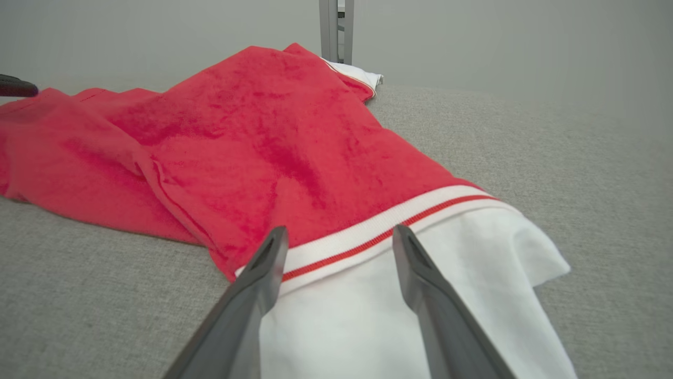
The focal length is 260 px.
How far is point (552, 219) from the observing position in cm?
15.4

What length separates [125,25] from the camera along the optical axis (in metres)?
0.560

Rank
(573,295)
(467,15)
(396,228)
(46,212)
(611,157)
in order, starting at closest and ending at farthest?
(396,228) < (573,295) < (46,212) < (611,157) < (467,15)

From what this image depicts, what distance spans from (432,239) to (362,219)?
3.3 centimetres

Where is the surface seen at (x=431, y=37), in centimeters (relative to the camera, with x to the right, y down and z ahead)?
(19.0, -34.6, 51.5)

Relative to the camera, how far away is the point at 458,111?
0.848 ft

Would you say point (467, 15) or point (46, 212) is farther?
point (467, 15)

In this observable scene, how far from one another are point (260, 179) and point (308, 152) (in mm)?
35

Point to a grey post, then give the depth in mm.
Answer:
[332, 27], 533 mm

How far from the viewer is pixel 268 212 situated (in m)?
0.144

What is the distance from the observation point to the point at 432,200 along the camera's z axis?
4.56 inches

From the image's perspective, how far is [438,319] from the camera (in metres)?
0.068

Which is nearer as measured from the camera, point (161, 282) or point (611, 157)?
point (161, 282)

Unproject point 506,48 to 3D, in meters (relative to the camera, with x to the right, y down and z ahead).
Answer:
(0.336, -0.319, 0.503)

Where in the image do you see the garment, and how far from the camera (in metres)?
(263, 136), 0.185 metres

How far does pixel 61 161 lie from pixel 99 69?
2.323ft

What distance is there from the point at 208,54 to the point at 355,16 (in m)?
0.342

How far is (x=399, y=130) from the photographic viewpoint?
0.724 feet

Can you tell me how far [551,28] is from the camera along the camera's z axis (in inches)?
18.27
